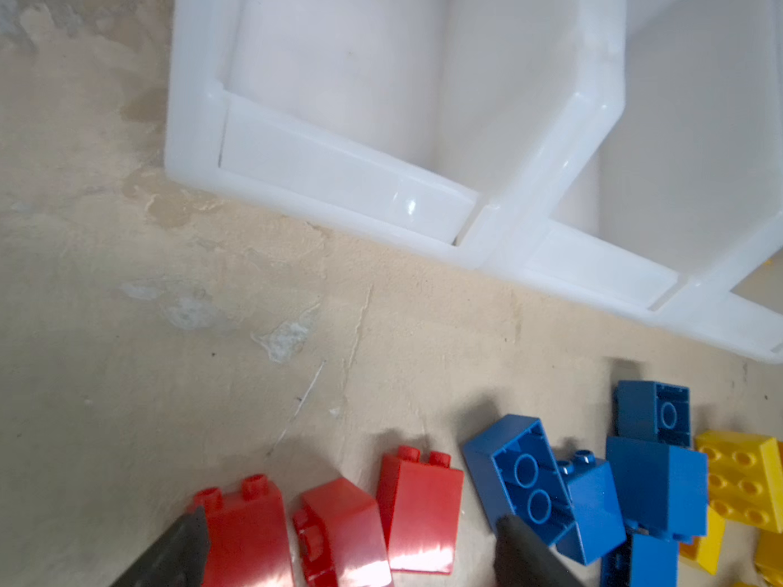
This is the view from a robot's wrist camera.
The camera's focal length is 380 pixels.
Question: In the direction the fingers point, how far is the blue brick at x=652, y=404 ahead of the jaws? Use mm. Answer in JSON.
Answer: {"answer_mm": 99}

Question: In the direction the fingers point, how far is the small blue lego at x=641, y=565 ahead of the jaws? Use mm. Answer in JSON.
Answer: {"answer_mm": 59}

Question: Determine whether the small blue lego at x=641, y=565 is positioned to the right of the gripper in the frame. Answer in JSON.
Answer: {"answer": true}

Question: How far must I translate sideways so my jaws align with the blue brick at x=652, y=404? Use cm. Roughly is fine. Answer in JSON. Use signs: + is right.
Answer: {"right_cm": 16}

